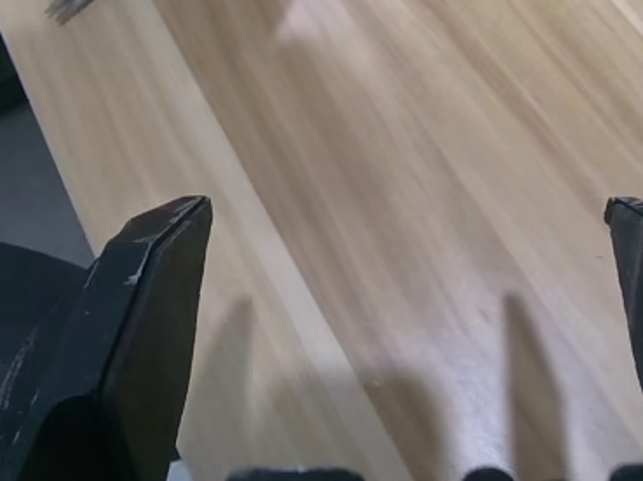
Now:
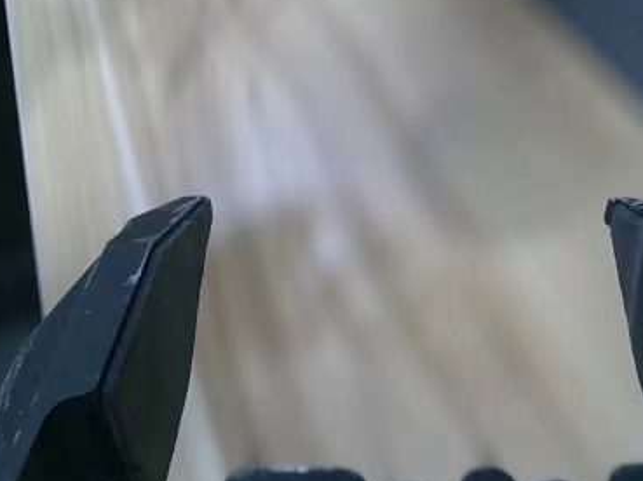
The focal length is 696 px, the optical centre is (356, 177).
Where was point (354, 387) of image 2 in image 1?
[405, 115]
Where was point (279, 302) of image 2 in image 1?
[301, 33]
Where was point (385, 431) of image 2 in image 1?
[448, 156]
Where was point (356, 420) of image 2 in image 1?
[413, 149]
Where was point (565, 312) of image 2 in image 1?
[634, 5]
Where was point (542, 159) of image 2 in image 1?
out of view
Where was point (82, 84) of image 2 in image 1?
out of view
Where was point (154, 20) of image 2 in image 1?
out of view
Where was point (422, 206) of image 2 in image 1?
out of view
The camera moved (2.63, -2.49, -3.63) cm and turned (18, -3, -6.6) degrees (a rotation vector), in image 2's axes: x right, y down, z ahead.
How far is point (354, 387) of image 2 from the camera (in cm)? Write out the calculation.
Match in image 1: (405, 115)
Lens distortion: small
With the camera's turn undone = (405, 115) rotated by (-18, 3, 6.6) degrees = (438, 345)
Shift in x = 438 - 354 = 84 px
Pixels from centre = 438 - 356 = 82 px
Depth = (focal length · move right - pixels from centre · move ahead) / shift = (696 · 2.63 - 82 · (-3.63)) / 84 = (1830.48 - (-297.66)) / 84 = 2128.14 / 84 = 25.3 cm
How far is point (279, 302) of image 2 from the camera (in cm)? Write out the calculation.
Match in image 1: (301, 33)
Lens distortion: small
With the camera's turn undone = (301, 33) rotated by (-18, 3, 6.6) degrees = (342, 250)
Shift in x = 342 - 279 = 63 px
Pixels from centre = 342 - 356 = -14 px
Depth = (focal length · move right - pixels from centre · move ahead) / shift = (696 · 2.63 - (-14) · (-3.63)) / 63 = (1830.48 - 50.82) / 63 = 1779.66 / 63 = 28.2 cm
